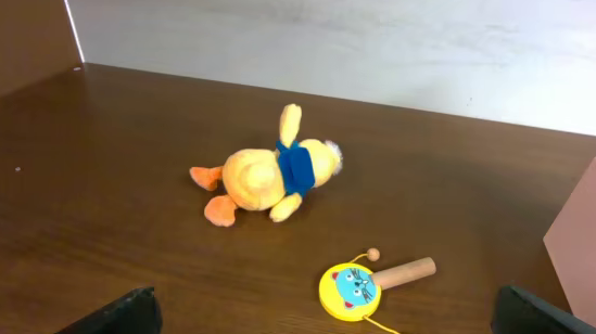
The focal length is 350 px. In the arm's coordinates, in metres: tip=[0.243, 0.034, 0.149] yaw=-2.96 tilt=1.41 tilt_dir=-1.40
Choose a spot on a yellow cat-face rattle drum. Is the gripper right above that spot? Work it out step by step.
Yellow cat-face rattle drum: at (351, 286)
Where the gripper would land: below the image
Error right in the image: about 0.033 m
Error up in the image: about 0.123 m
Image right, in the arm's axes = (cos(yaw), sin(yaw)) = (cos(-2.96), sin(-2.96)) = (-0.984, -0.181)
Image up, in the arm's axes = (-sin(yaw), cos(yaw)) = (0.181, -0.984)
Move = error right * image right + error up * image up = 0.033 * (-0.984, -0.181) + 0.123 * (0.181, -0.984) = (-0.010, -0.127) m
New position = tip + move = (0.243, 0.034) + (-0.010, -0.127) = (0.233, -0.093) m
Distance to move = sqrt((-0.010)^2 + (-0.127)^2) = 0.127 m
Lined up (within 0.02 m)? 0.127 >= 0.02, so no
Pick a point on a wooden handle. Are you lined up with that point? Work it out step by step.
Wooden handle: at (398, 275)
Where the gripper would land: below the image
Error right in the image: about 0.074 m
Error up in the image: about 0.137 m
Image right, in the arm's axes = (cos(yaw), sin(yaw)) = (cos(-2.96), sin(-2.96)) = (-0.984, -0.181)
Image up, in the arm's axes = (-sin(yaw), cos(yaw)) = (0.181, -0.984)
Move = error right * image right + error up * image up = 0.074 * (-0.984, -0.181) + 0.137 * (0.181, -0.984) = (-0.048, -0.148) m
New position = tip + move = (0.243, 0.034) + (-0.048, -0.148) = (0.195, -0.114) m
Distance to move = sqrt((-0.048)^2 + (-0.148)^2) = 0.156 m
Lined up (within 0.02 m)? 0.156 >= 0.02, so no
